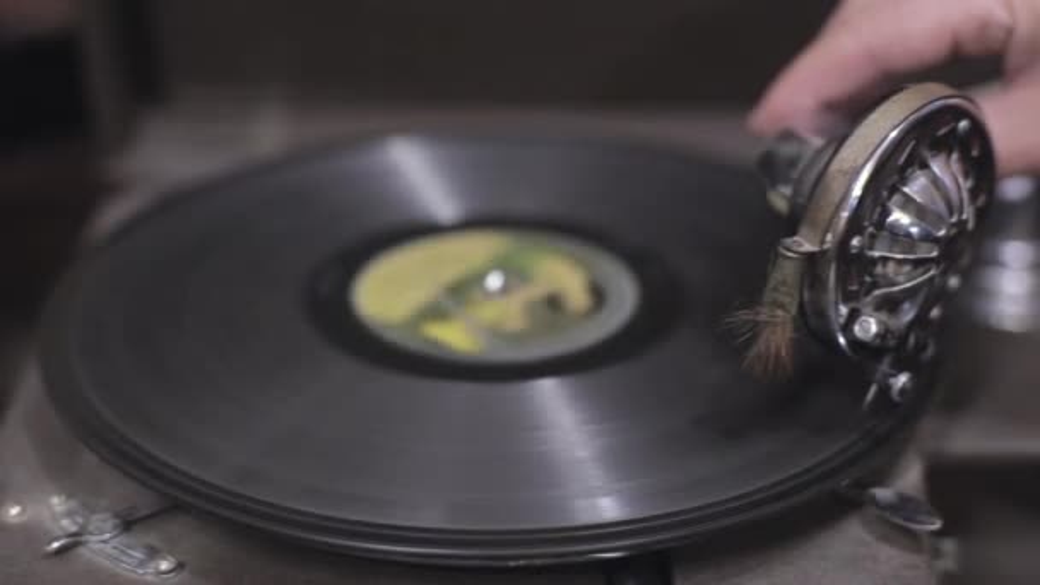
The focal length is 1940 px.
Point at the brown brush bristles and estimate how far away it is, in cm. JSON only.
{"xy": [765, 341], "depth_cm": 48.2}
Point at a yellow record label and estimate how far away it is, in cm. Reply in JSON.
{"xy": [495, 295], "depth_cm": 58.2}
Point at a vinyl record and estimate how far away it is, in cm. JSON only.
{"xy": [452, 354], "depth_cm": 53.5}
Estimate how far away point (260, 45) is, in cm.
74.1
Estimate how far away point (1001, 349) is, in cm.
58.6
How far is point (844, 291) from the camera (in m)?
0.47
